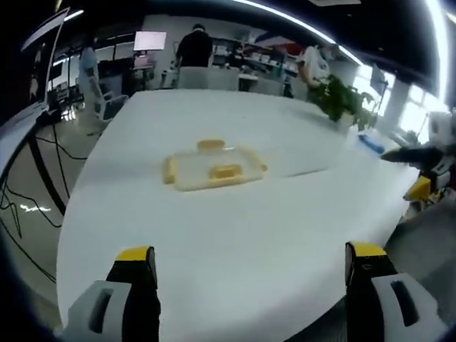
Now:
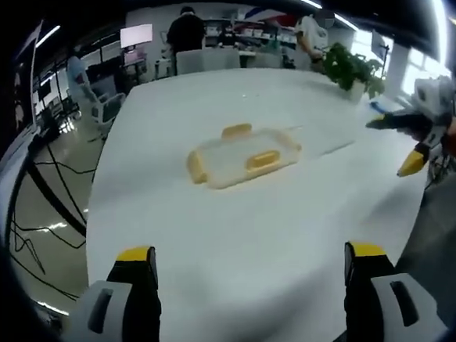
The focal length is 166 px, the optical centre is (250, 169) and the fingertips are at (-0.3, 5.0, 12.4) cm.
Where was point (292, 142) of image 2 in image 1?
[258, 160]
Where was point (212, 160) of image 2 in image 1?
[183, 166]
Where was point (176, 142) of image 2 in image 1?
[158, 147]
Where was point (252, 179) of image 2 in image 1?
[216, 188]
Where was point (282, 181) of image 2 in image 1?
[245, 194]
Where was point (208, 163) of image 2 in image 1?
[178, 168]
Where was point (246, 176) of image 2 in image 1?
[209, 184]
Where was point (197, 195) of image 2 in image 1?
[163, 194]
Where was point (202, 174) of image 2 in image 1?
[170, 176]
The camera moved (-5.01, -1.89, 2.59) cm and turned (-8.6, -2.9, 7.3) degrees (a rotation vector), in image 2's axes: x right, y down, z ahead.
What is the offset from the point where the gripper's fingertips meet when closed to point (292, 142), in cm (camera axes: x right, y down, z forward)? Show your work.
Same point in image 1: (258, 160)
Lens distortion: small
With the camera's turn undone = (258, 160) rotated by (8.6, 2.9, -7.3) degrees = (264, 133)
Parallax in x = 264 - 292 = -28 px
Pixels from centre = 264 - 250 = 14 px
Depth = (focal length * move right - pixels from centre * move ahead) / parallax = (166 * (-5.01) - 14 * 2.59) / (-28) = (-831.66 - 36.26) / (-28) = -867.92 / (-28) = 31.0 cm
Right of the camera ≈ 8.0 cm
Down from the camera ≈ -5.2 cm
From the fingertips = (right, down, depth) - fingertips = (8.0, -5.2, 31.0) - (-0.3, 5.0, 12.4) = (8.3, -10.2, 18.6) cm
Between the fingers? no
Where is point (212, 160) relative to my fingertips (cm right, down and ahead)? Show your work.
Same point in image 1: (183, 166)
Lens distortion: too large to triangulate
Depth by eye ≈ 27.8 cm
Right of the camera ≈ -6.5 cm
Down from the camera ≈ -1.4 cm
From the fingertips = (right, down, depth) - fingertips = (-6.5, -1.4, 27.8) - (-0.3, 5.0, 12.4) = (-6.2, -6.4, 15.4) cm
Between the fingers? no
